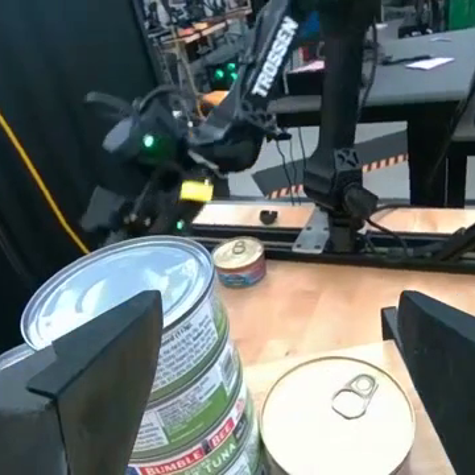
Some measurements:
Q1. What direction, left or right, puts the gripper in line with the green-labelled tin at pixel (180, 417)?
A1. left

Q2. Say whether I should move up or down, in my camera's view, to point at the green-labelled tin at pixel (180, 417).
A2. down

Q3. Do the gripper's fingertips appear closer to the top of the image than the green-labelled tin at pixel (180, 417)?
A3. yes

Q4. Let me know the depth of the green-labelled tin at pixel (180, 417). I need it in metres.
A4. 0.180

